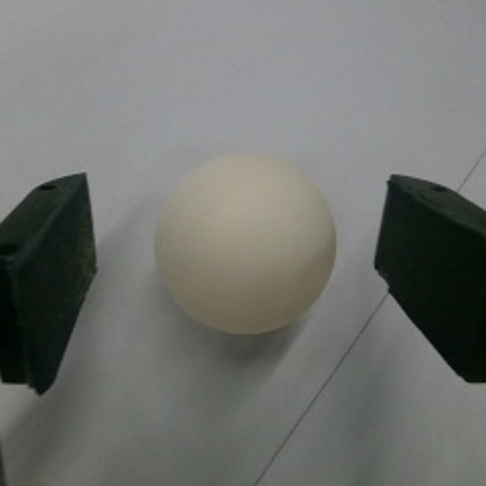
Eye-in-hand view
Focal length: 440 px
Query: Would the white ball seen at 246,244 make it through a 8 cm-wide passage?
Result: Yes
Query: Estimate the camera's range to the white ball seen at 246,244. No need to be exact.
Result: I'd say 8 cm.
